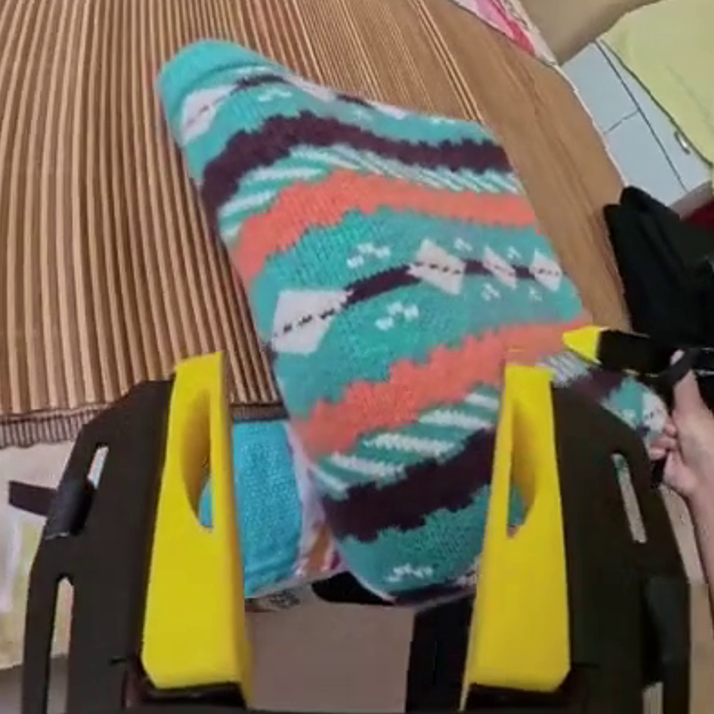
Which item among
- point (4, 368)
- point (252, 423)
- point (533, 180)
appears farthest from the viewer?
point (533, 180)

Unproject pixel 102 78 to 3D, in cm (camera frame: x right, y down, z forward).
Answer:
(-20.3, -22.2, 34.5)

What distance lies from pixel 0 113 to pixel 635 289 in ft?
3.42

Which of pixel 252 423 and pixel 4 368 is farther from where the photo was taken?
pixel 252 423

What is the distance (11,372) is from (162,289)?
0.371 ft

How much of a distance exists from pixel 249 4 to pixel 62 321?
0.50 metres

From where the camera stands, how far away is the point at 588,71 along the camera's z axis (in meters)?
2.33

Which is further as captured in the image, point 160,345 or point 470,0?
point 470,0

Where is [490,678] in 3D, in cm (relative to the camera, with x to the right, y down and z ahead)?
(1.8, 4.4, 6.1)

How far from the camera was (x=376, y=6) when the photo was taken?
0.76 m

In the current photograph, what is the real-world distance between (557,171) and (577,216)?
113 millimetres

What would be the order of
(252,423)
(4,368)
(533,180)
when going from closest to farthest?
(4,368)
(252,423)
(533,180)

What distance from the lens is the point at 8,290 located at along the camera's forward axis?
0.25 m

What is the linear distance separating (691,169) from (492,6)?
1341 millimetres

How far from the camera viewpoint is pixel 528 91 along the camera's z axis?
1.08m

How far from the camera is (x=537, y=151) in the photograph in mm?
936

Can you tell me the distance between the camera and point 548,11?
2.11m

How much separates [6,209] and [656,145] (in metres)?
2.63

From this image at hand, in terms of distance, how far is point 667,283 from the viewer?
0.88 m

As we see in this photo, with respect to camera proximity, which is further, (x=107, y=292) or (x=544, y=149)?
(x=544, y=149)

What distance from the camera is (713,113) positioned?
1.90 meters

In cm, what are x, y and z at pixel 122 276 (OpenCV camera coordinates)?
(-14.9, -5.1, 30.4)

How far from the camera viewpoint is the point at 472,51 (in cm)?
96.2
